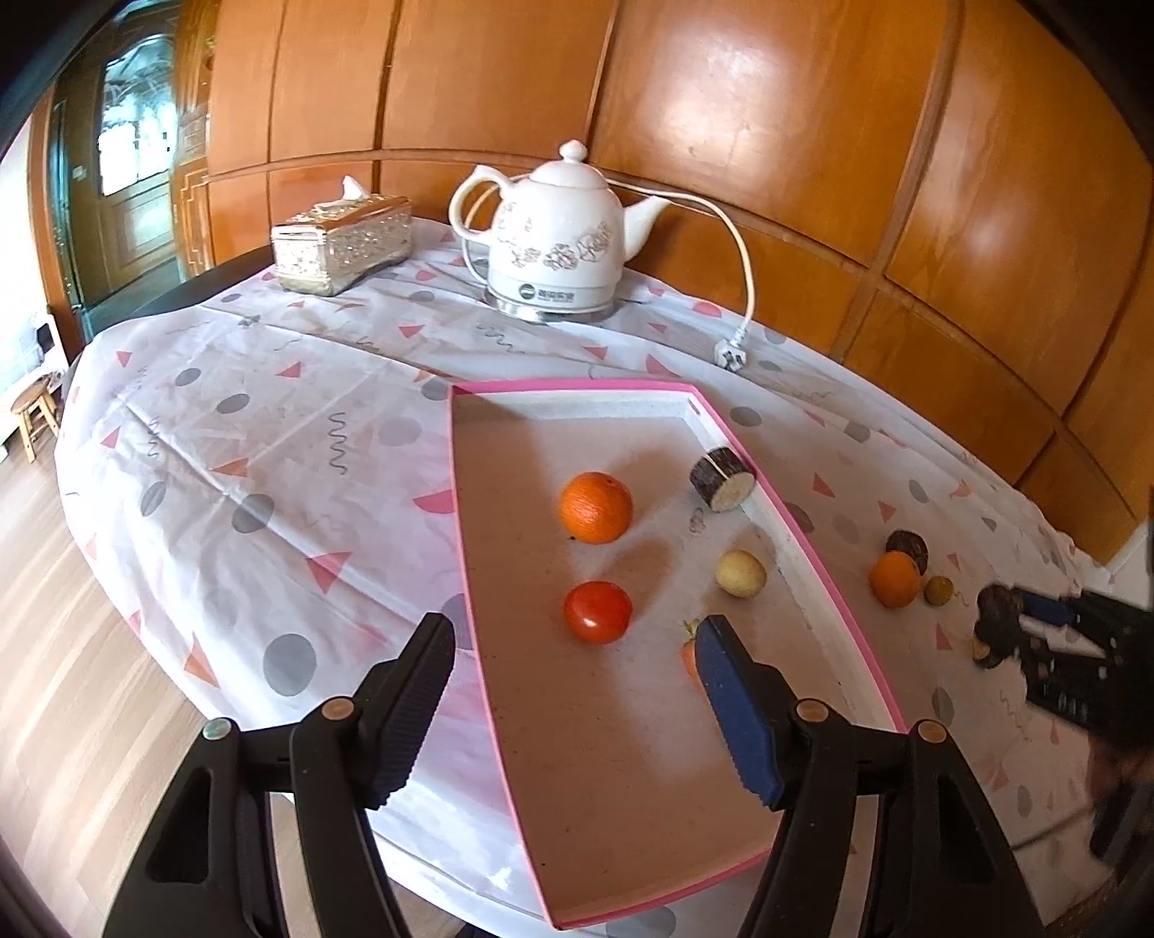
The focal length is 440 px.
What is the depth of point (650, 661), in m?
0.196
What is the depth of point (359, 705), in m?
0.072
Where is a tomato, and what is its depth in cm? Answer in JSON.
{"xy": [598, 610], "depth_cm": 18.6}
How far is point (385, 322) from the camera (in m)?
0.386
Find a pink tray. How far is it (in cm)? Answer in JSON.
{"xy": [635, 812], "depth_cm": 14.6}
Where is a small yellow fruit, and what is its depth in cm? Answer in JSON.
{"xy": [739, 574], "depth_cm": 21.8}
